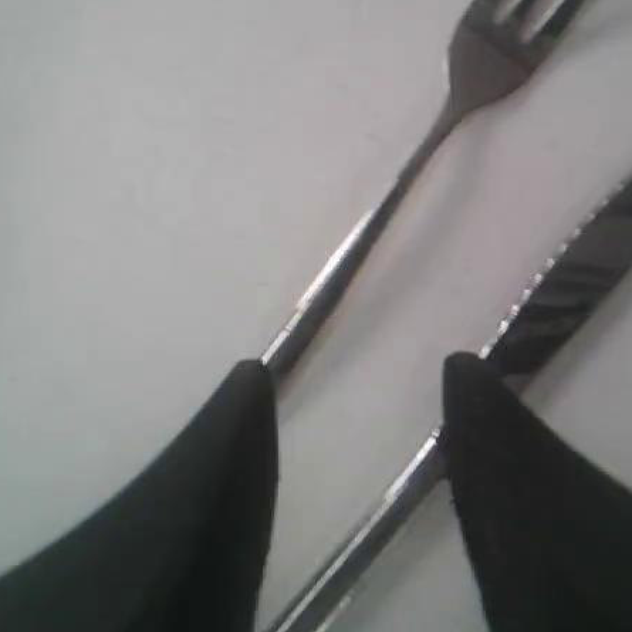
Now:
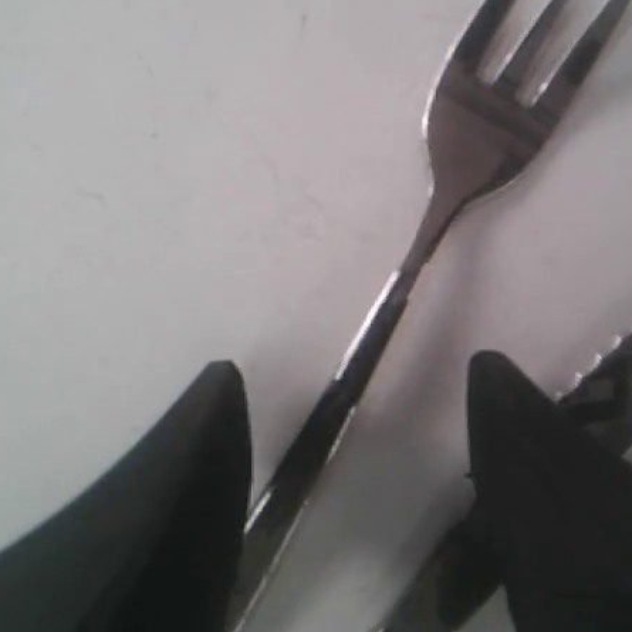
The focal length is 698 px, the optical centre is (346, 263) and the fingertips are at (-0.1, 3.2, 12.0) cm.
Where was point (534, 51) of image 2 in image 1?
[532, 2]
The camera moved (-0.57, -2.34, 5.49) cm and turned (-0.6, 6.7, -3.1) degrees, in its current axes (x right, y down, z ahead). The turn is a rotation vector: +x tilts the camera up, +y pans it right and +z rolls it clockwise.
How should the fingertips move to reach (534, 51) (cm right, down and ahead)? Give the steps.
Match in image 1: (532, 2)
Lens distortion: small
Corrected for the turn = (532, 2) rotated by (0.6, -6.7, 3.1) degrees = (461, 8)
Parallax in x = 461 - 534 = -73 px
Pixels from centre = 461 - 346 = 115 px
Depth = (focal length * move right - pixels from centre * move ahead) / parallax = (698 * (-0.57) - 115 * 5.49) / (-73) = (-397.86 - 631.35) / (-73) = -1029.21 / (-73) = 14.1 cm
Right of the camera = (x - centre x) * depth / focal length = (534 - 346) * 14.1 / 698 = 3.8 cm
Down from the camera = (y - centre y) * depth / focal length = (51 - 263) * 14.1 / 698 = -4.3 cm
From the fingertips = (right, down, depth) - fingertips = (3.8, -4.3, 14.1) - (-0.1, 3.2, 12.0) = (3.9, -7.5, 2.1) cm
Between the fingers? no
